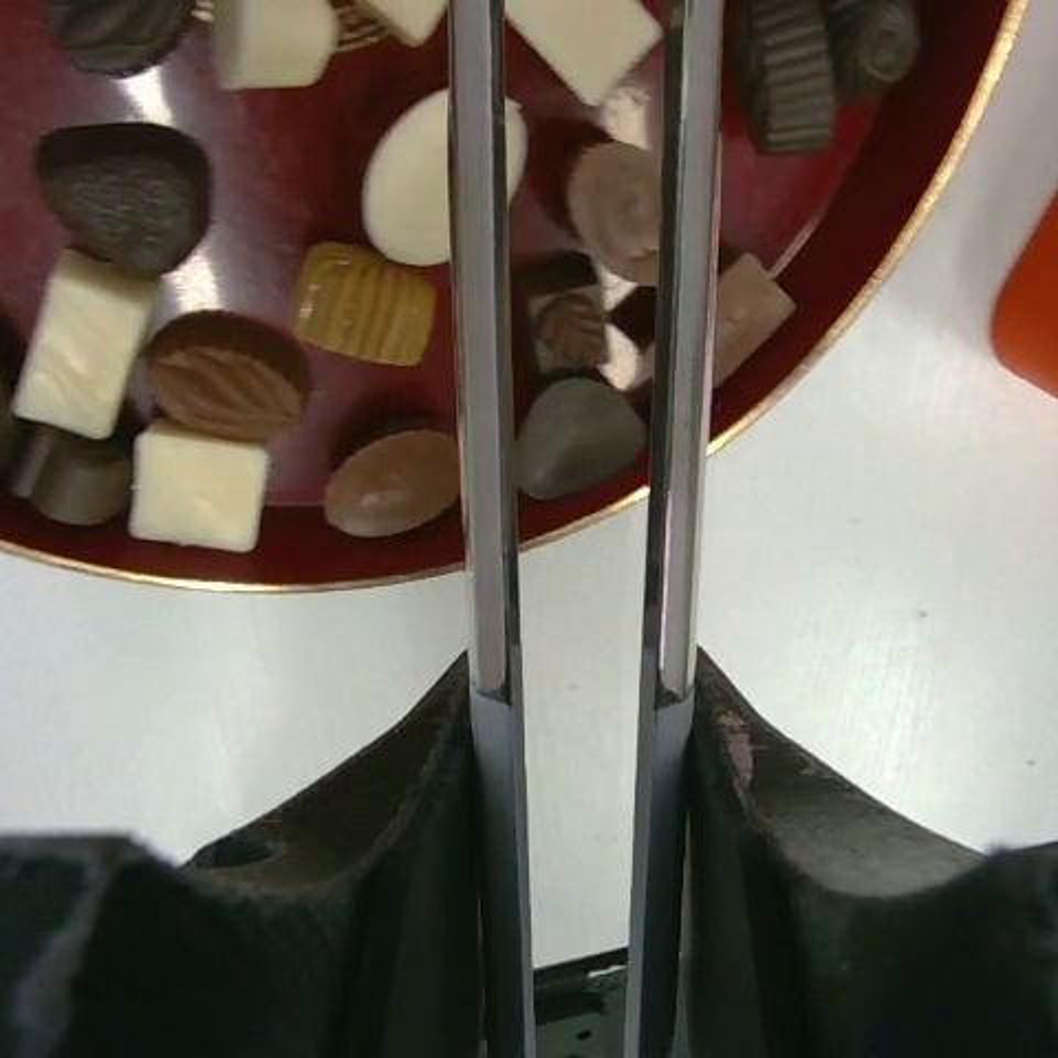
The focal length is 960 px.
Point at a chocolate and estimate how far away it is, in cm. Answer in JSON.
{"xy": [124, 175], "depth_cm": 18.2}
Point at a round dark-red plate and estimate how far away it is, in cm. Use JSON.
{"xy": [818, 208], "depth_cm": 23.6}
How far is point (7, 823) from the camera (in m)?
0.27
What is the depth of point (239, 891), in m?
0.04
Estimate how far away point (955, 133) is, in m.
0.21
